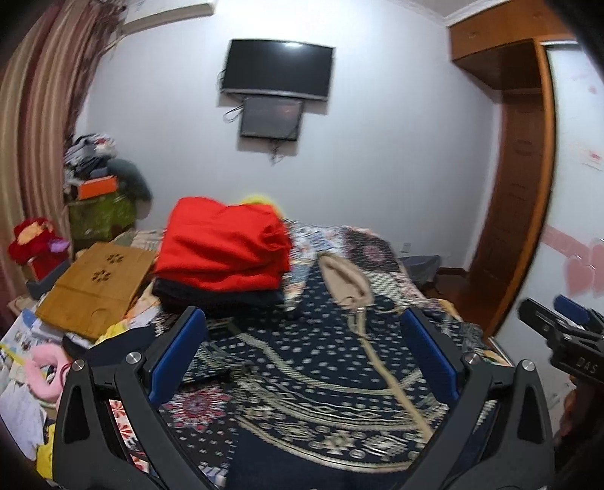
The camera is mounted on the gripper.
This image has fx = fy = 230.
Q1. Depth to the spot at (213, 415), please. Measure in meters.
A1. about 0.21m

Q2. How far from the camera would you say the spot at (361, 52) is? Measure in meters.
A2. about 1.21m

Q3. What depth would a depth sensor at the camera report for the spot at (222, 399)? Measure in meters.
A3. about 0.25m

